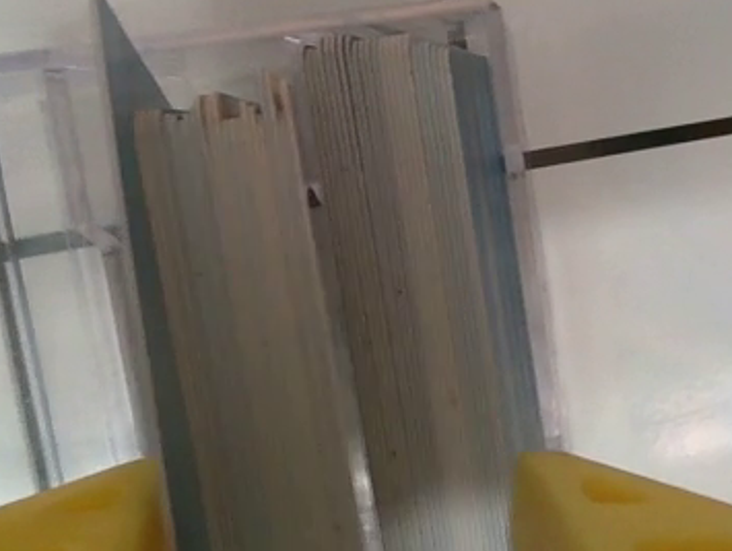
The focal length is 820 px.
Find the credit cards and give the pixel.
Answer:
(312, 292)

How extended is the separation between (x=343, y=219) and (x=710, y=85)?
11.6cm

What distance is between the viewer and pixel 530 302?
17.8cm

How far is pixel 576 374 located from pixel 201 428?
112 mm

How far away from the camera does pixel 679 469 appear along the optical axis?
0.194 meters

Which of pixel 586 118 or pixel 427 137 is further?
pixel 586 118

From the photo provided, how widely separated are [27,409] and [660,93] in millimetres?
150

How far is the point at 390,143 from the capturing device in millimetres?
103

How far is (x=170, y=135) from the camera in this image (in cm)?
9.0

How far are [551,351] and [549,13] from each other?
73 mm

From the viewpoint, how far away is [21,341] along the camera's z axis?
16.3cm

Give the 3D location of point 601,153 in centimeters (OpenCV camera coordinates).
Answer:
(5.1, -2.7, 17.9)

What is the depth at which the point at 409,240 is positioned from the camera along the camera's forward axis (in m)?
0.104

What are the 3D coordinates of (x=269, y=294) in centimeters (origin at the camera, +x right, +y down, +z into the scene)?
(-1.1, 0.2, 9.3)

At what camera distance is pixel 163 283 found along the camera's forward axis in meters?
0.092

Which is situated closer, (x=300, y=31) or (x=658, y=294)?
(x=300, y=31)

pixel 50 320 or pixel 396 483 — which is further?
pixel 50 320

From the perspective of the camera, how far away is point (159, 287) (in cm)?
9.3
